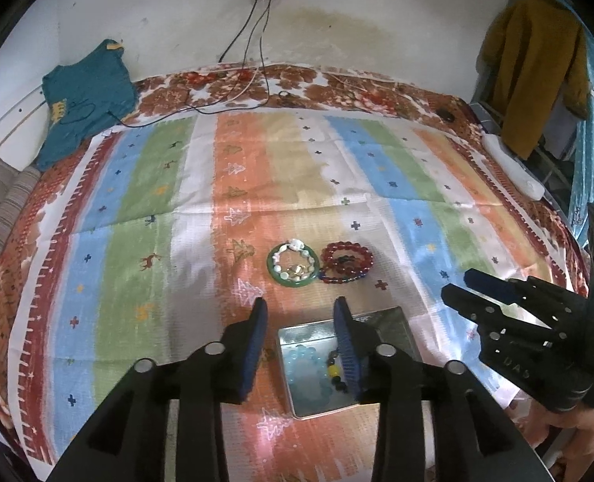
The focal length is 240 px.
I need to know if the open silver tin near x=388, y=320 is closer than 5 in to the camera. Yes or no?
No

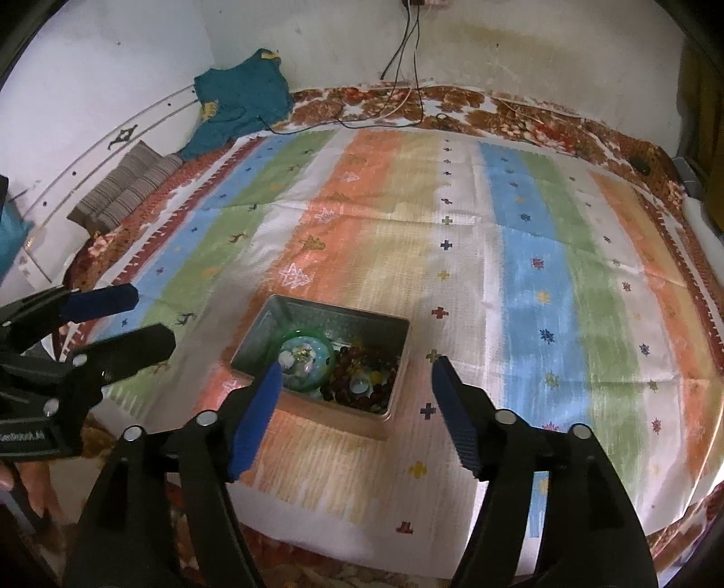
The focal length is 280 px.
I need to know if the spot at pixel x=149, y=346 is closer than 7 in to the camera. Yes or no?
Yes

